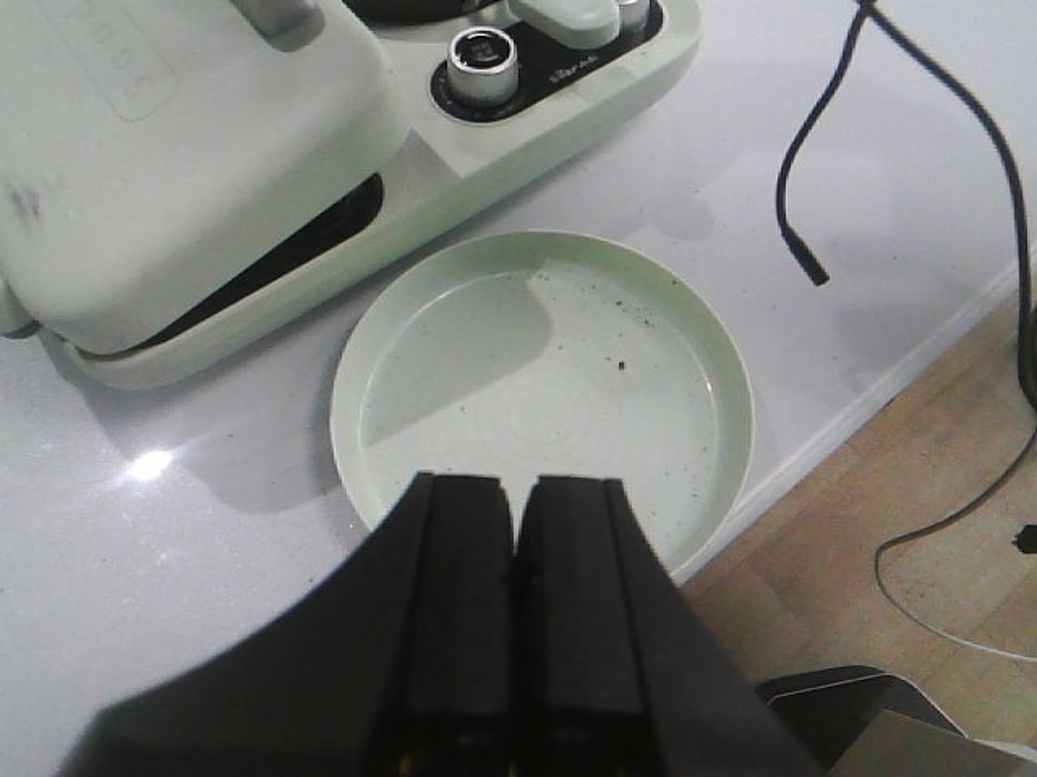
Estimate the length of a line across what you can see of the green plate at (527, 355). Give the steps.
Physical span ≈ 18.4 cm
Opposite edges: (342, 358), (751, 425)
Span in the image = √((751 - 342)² + (425 - 358)²) = 414 px
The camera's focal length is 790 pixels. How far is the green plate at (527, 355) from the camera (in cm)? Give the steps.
Distance = focal length · physical span / span in the image = 790 · 18.4 / 414 = 35.1 cm
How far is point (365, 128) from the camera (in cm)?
29.9
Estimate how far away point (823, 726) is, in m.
0.885
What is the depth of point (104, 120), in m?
0.305
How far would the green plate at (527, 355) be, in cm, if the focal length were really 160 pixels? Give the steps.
Distance = focal length · physical span / span in the image = 160 · 18.4 / 414 = 7.1 cm
